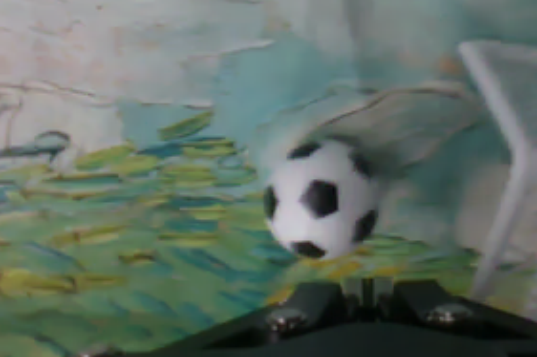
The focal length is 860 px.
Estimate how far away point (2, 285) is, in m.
0.298
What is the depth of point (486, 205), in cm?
27.6
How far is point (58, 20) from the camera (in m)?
0.275
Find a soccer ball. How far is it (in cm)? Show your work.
Pixel: (322, 191)
Opposite edges: (322, 142), (322, 258)
Size in pixels = 258 - 142 = 116 px
Actual size ~ 3.5 cm
Depth = focal length * actual size / size in pixels = 860 * 3.5 / 116 = 25.9 cm
